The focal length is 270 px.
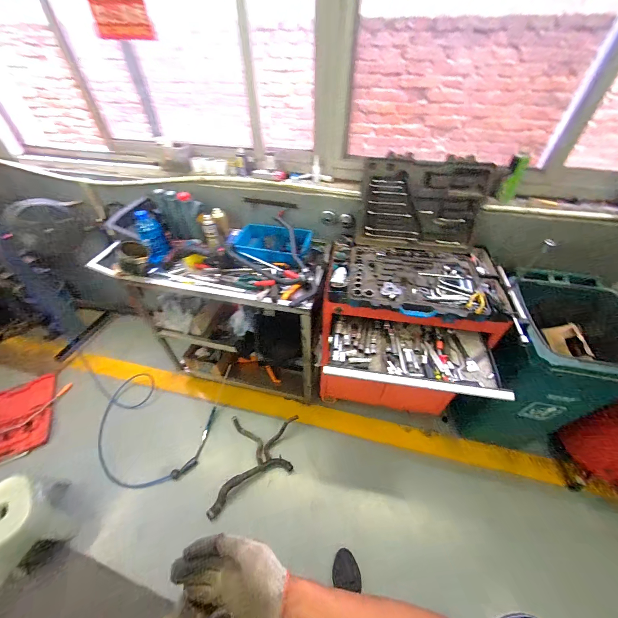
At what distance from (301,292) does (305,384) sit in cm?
60.7

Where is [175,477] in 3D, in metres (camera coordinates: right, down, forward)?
(-0.722, 0.910, 1.481)

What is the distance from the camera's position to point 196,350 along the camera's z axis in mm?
1717

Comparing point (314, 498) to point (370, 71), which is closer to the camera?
point (314, 498)

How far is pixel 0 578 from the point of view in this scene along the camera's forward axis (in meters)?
1.12

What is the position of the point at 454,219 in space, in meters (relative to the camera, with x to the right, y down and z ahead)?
(0.605, -0.374, 1.146)

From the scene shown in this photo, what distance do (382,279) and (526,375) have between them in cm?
89.5

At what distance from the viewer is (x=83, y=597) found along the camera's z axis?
1189 mm

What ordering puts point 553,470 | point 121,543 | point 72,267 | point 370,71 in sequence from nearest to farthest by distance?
point 121,543 < point 553,470 < point 370,71 < point 72,267

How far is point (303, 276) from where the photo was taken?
1.14m

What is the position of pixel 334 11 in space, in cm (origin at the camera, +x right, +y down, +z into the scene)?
(8.5, -99.3, 91.7)

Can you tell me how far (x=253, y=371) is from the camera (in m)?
1.68

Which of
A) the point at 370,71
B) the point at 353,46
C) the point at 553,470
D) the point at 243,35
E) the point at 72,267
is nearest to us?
the point at 353,46

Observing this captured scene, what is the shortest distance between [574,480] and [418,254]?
1537mm

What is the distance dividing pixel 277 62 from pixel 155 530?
2.78m

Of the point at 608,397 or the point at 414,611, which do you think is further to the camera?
the point at 608,397

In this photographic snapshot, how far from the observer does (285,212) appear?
1376 mm

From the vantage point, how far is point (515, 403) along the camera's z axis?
4.891ft

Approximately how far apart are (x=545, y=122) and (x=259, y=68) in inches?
68.35

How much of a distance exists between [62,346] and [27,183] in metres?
1.15

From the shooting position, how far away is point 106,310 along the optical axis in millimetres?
2276

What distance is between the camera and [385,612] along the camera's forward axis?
0.38 m
